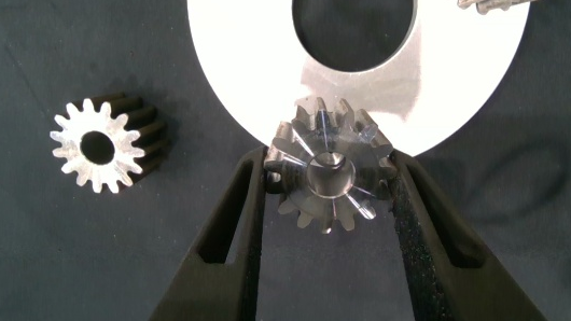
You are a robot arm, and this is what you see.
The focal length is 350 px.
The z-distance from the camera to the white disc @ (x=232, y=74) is 16cm.
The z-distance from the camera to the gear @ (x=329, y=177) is 11cm.
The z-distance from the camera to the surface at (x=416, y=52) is 14cm.
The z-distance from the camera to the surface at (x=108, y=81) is 17cm.
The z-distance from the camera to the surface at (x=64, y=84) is 17cm.
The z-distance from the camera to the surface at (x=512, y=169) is 16cm.
